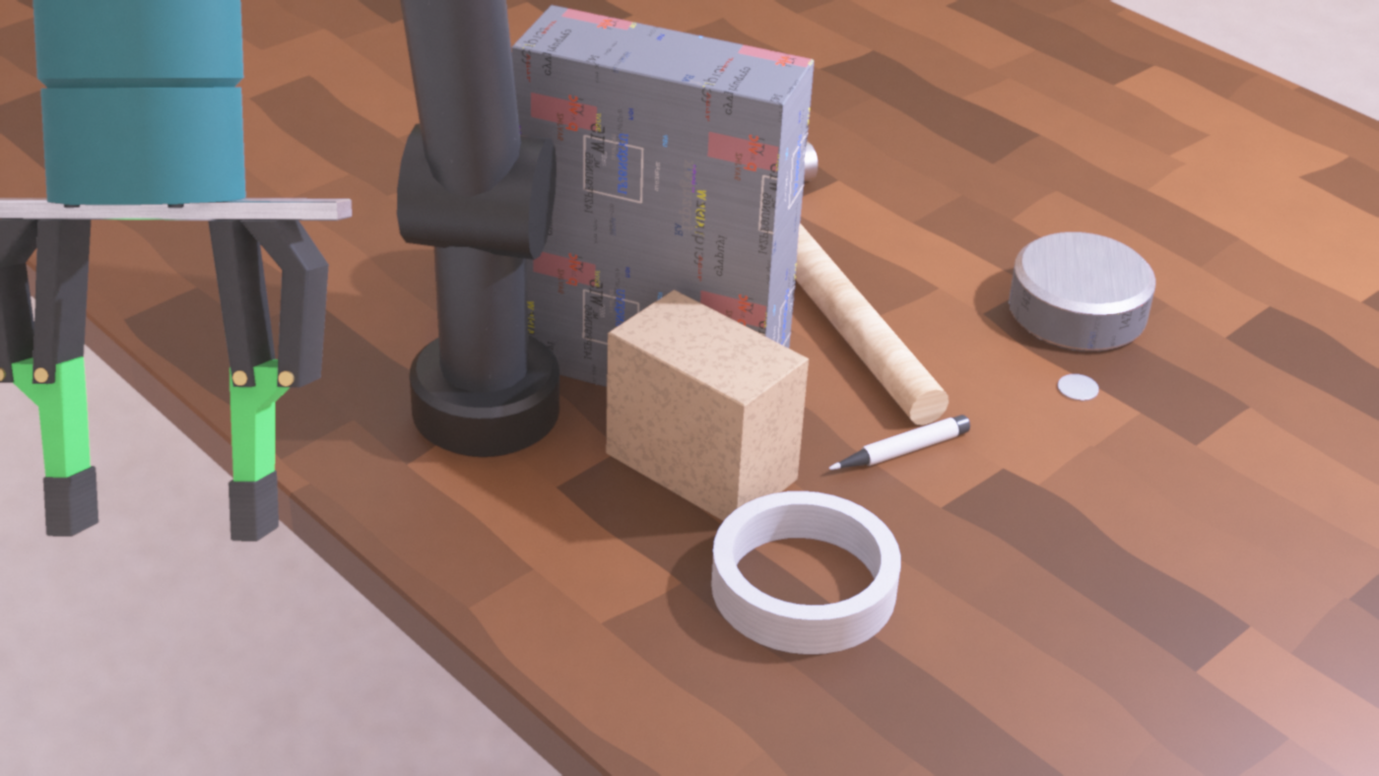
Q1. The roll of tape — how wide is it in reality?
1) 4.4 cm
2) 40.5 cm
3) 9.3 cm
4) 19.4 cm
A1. 3)

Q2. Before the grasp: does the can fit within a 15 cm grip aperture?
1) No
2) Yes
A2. 2)

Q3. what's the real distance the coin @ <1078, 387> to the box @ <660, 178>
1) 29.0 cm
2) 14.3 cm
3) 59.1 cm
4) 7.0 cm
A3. 1)

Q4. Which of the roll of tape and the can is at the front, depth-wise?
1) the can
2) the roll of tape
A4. 2)

